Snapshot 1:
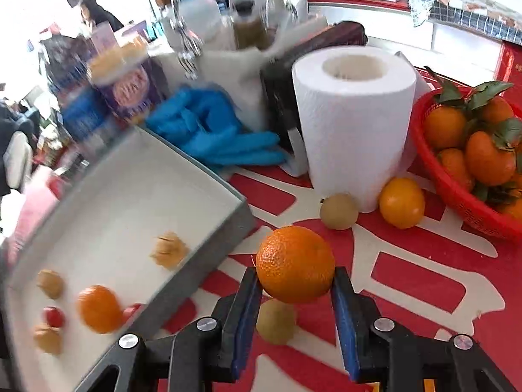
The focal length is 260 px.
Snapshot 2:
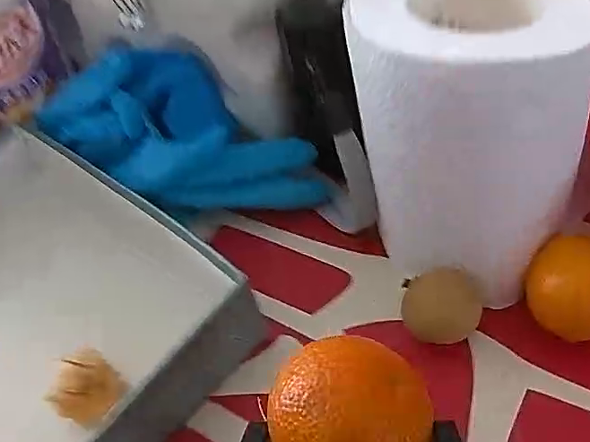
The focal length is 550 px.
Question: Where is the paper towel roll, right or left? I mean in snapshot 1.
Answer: right

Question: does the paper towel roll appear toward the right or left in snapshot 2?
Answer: right

